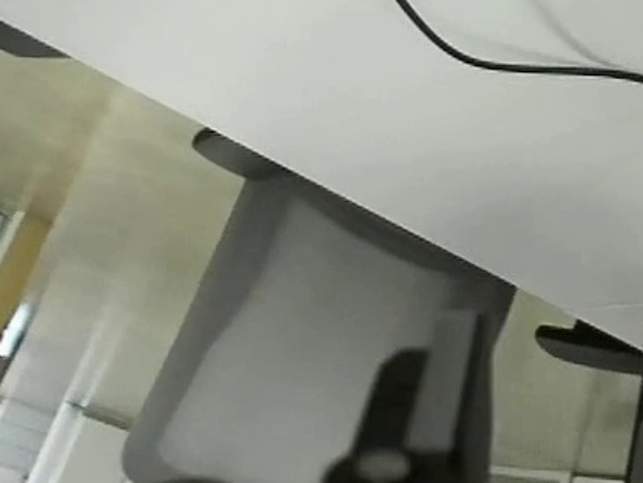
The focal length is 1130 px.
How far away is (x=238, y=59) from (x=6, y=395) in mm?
5400

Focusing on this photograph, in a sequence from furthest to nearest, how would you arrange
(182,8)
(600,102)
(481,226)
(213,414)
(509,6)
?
(213,414) > (481,226) > (182,8) > (600,102) > (509,6)

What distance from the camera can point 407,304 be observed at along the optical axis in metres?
1.716

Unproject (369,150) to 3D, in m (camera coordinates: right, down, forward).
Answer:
(0.048, -0.089, 1.121)

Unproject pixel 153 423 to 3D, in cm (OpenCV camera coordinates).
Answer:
(-22.0, 24.8, 164.4)

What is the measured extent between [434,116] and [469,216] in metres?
0.221

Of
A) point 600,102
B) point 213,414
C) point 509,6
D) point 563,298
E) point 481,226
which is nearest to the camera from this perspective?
point 509,6

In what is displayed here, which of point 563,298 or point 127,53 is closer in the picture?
point 127,53

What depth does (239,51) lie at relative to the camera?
40.13 inches

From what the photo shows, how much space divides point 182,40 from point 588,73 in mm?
400

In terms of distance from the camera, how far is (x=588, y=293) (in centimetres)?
126.7

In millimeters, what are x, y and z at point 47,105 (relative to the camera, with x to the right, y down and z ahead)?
(-898, -463, 4139)

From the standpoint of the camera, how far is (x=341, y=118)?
1073mm

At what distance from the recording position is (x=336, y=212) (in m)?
1.695

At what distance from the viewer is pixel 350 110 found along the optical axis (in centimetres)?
104.0

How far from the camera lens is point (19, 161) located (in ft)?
16.216

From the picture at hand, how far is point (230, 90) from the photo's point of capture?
1.112 m

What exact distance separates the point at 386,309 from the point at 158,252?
3867mm

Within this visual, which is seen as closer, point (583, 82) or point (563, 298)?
point (583, 82)

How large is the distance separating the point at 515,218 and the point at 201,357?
2.124ft

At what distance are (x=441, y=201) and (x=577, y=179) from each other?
21.4 centimetres

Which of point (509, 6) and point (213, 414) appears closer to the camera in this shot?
point (509, 6)

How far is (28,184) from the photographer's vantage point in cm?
519.7
